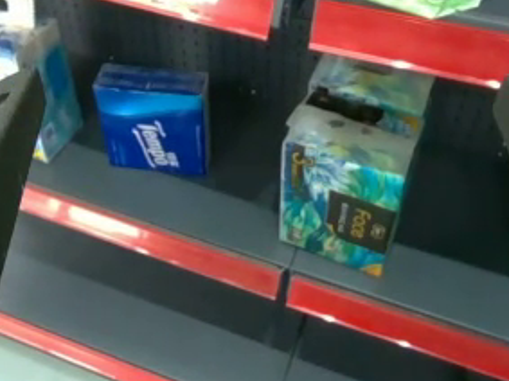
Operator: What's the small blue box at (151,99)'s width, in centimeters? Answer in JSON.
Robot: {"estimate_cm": 15.0}
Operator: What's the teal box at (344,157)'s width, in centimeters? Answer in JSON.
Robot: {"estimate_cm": 13.3}
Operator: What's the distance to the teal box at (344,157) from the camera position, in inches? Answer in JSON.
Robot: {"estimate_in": 24.1}
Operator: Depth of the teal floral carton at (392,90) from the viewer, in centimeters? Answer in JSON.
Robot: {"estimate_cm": 67.6}
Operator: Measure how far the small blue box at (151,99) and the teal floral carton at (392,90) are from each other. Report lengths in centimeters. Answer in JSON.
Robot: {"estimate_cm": 30.7}
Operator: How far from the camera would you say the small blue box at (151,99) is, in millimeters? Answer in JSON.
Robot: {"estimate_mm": 777}
